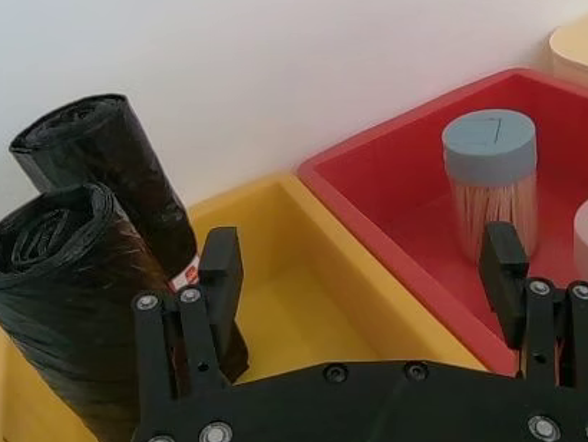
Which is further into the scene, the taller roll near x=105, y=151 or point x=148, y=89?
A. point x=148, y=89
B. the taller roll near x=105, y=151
A. point x=148, y=89
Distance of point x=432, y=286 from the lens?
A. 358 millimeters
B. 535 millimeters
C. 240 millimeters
C. 240 millimeters
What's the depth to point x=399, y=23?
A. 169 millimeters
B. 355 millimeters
B. 355 millimeters
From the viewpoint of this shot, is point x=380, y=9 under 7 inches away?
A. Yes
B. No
B. No
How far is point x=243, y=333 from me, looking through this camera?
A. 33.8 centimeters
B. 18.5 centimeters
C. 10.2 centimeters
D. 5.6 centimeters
A. 33.8 centimeters
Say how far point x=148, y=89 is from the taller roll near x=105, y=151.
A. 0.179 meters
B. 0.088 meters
B. 0.088 meters
